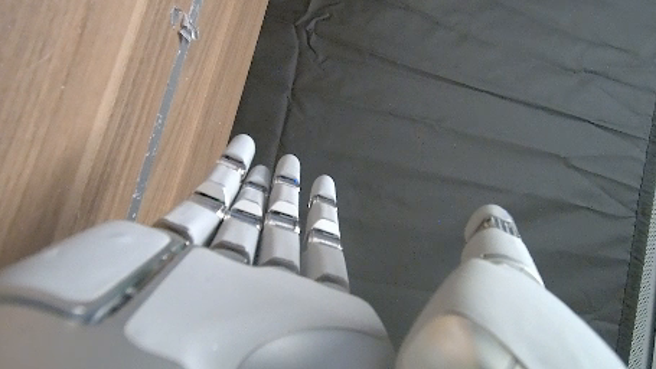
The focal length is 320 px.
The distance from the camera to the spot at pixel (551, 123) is 655 millimeters.
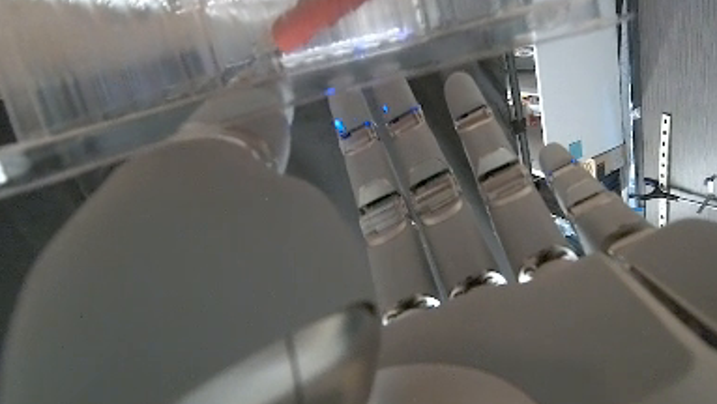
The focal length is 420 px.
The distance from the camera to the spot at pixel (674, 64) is 1390 millimeters.
